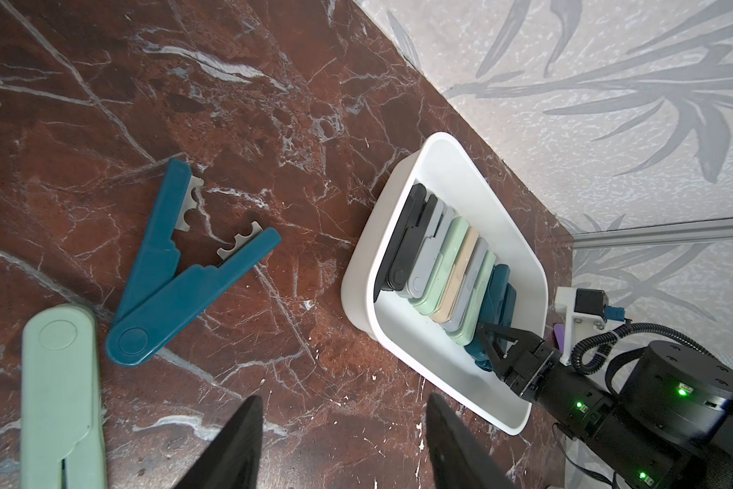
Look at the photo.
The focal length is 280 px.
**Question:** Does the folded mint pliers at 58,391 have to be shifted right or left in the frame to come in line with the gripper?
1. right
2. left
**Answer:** 1.

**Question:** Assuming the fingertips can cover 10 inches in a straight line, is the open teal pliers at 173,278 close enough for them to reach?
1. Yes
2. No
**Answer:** 1.

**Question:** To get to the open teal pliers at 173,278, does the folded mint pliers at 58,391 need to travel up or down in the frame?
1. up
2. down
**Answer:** 1.

